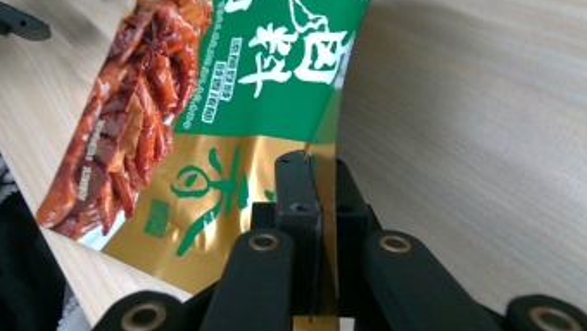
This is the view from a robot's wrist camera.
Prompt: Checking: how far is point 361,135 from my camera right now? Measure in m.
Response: 0.150 metres

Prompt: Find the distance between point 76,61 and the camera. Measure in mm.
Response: 238 millimetres

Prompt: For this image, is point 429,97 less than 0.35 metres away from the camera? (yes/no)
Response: yes

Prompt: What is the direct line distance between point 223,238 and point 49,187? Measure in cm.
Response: 13.0 centimetres

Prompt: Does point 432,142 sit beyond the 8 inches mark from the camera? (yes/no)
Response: no

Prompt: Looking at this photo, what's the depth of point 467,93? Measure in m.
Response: 0.140 metres

